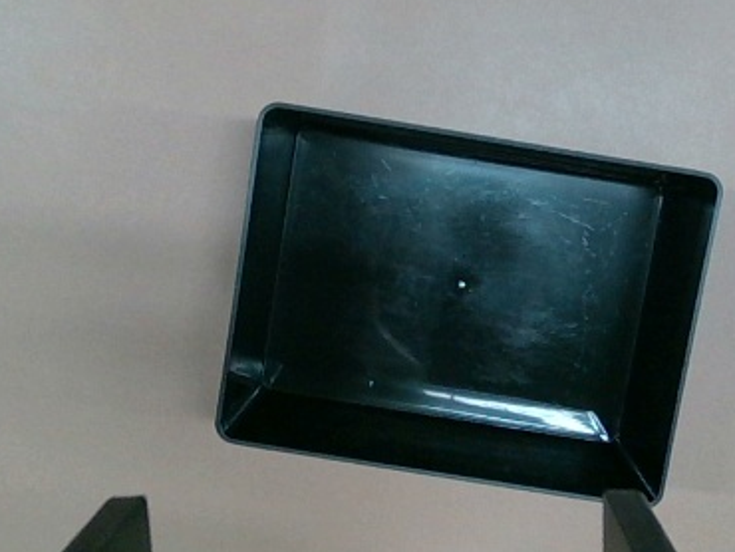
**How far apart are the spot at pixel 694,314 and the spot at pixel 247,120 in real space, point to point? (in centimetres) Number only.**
37.6

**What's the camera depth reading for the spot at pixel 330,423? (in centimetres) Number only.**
59.5

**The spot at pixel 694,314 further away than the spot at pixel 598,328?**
no

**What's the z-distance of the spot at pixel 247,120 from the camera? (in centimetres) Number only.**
62.9

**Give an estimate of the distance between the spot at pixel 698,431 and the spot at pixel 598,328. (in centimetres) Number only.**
12.5

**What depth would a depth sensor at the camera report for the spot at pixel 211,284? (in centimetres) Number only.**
65.1

